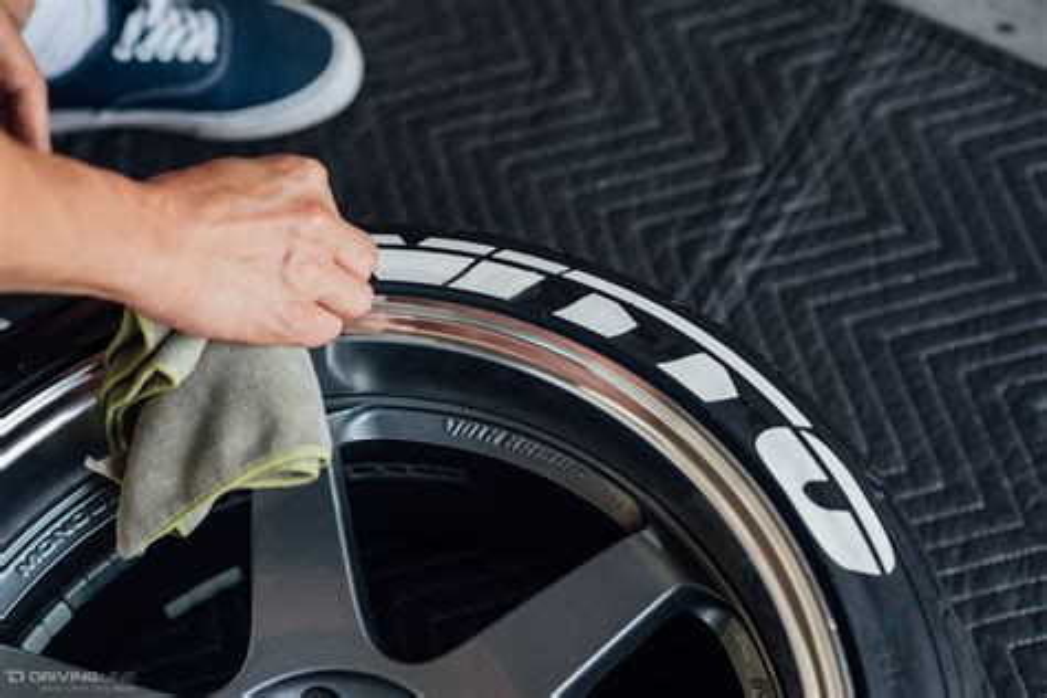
Q: Can you estimate how wide the wheel spoke located at (303, 584) actually is?
A: 0.06 meters.
Q: How far from the camera would you say the microfiber cloth located at (202, 425) is?
(1) 0.97 meters
(2) 1.37 meters
A: 2
Q: Work out how far the wheel spoke located at (303, 584) is from the camera's viewpoint.
(1) 0.79 meters
(2) 1.43 meters
A: 2
